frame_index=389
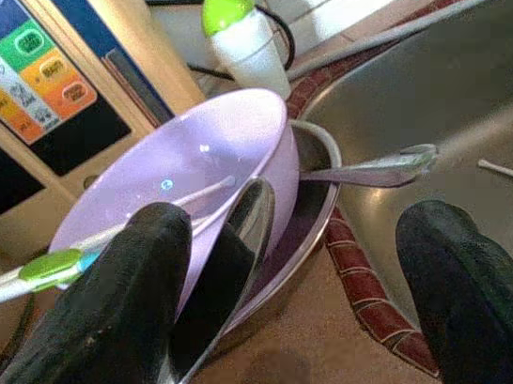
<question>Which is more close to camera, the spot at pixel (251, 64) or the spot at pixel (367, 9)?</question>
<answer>the spot at pixel (251, 64)</answer>
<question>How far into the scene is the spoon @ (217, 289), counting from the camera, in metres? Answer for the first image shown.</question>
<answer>approximately 0.081 metres</answer>
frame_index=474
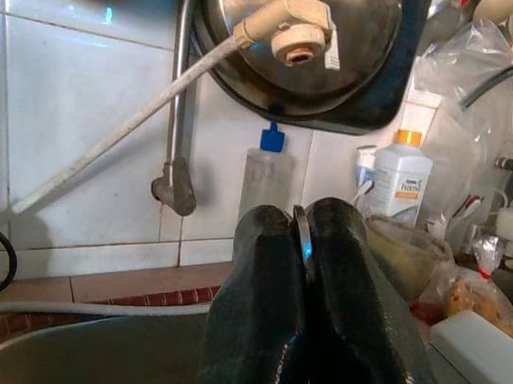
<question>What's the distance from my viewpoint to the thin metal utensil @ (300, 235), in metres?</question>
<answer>approximately 0.083 metres</answer>
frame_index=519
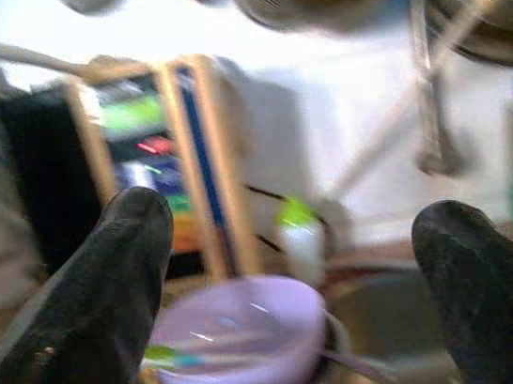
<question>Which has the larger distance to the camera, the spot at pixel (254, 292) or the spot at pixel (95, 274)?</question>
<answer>the spot at pixel (254, 292)</answer>
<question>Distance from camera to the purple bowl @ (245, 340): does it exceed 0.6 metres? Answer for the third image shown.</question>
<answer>nope</answer>
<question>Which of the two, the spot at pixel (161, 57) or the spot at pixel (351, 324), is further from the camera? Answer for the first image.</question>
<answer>the spot at pixel (161, 57)</answer>
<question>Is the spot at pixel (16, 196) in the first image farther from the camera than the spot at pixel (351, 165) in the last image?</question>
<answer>nope</answer>
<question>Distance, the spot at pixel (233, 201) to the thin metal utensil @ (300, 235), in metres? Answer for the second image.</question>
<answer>approximately 0.450 metres</answer>
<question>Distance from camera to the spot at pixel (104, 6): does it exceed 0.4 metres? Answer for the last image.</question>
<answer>yep</answer>
